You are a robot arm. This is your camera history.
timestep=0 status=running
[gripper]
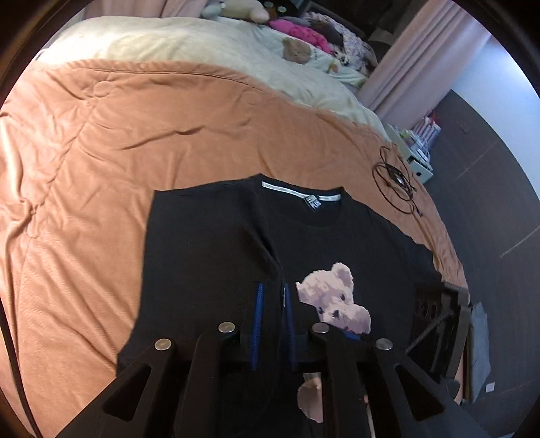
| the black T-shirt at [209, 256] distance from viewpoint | 25.3 centimetres. |
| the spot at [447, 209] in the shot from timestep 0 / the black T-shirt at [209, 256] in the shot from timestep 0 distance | 182.6 centimetres. |
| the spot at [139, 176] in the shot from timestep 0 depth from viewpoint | 27.2 centimetres. |
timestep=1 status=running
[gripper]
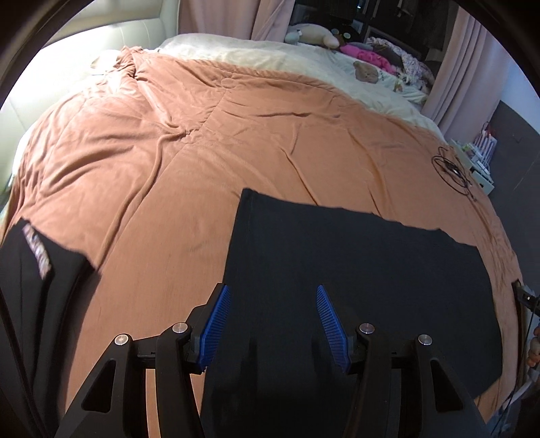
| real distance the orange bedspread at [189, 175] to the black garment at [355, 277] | 30.4 centimetres. |
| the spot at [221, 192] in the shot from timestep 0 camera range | 31.2 centimetres. |
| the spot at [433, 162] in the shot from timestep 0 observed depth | 130.1 centimetres. |
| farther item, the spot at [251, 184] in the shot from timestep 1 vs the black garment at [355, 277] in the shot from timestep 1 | The spot at [251, 184] in the shot from timestep 1. |
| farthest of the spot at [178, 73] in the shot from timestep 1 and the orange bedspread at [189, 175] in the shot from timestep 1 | The spot at [178, 73] in the shot from timestep 1. |
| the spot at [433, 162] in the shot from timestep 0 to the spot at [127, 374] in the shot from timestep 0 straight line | 204.7 centimetres. |
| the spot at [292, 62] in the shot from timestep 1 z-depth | 60.7 centimetres. |
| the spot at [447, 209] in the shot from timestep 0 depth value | 122.2 centimetres. |
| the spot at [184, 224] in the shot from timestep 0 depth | 26.2 centimetres. |
